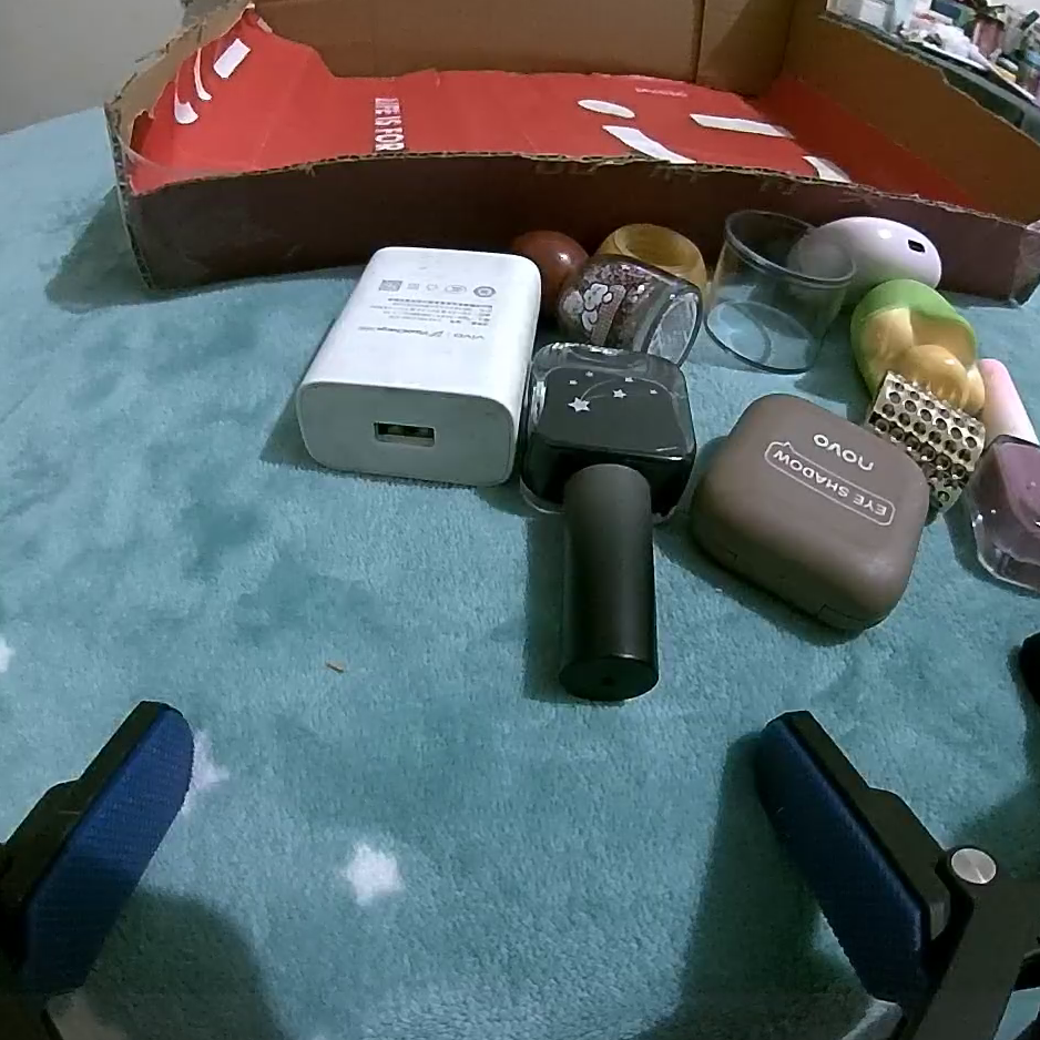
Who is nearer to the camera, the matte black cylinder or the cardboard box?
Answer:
the matte black cylinder
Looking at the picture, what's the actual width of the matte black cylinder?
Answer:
1.5 cm
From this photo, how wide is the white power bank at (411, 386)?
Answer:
4.3 cm
